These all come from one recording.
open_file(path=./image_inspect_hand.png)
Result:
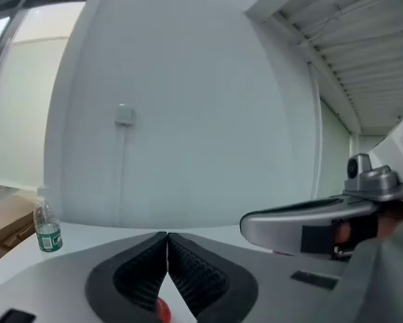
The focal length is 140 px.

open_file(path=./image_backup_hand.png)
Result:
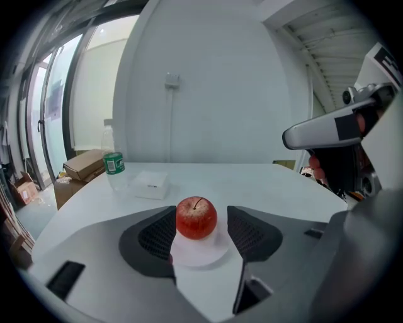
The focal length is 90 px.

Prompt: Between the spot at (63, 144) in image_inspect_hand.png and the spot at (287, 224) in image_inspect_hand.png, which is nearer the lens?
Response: The spot at (287, 224) in image_inspect_hand.png

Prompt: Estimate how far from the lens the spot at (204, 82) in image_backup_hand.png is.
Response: Around 20.3 inches

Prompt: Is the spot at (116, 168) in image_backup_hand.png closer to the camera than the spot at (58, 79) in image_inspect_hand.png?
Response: Yes

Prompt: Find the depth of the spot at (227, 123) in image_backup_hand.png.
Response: Around 25.2 inches

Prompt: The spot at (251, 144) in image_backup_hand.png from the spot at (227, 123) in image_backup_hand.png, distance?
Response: Around 11.0 inches

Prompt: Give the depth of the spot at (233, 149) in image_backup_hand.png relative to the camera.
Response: Around 27.9 inches

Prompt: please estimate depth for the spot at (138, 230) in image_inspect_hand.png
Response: Around 20.2 inches

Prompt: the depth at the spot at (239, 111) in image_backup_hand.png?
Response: Around 25.1 inches

